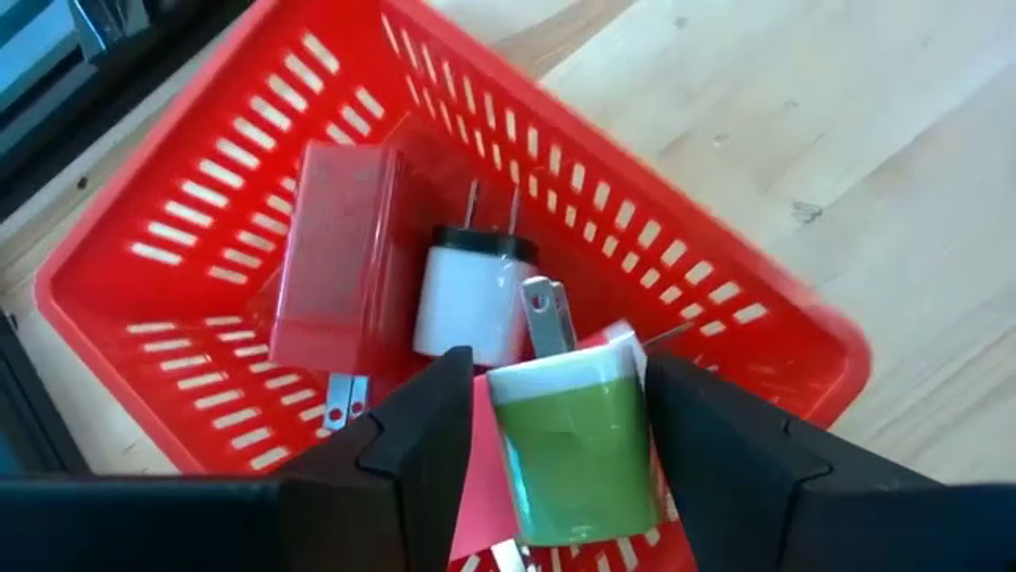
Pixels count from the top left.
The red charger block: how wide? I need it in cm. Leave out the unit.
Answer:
3.4
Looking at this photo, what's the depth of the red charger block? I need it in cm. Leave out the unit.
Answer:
12.2
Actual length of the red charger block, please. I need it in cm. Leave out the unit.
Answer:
5.5
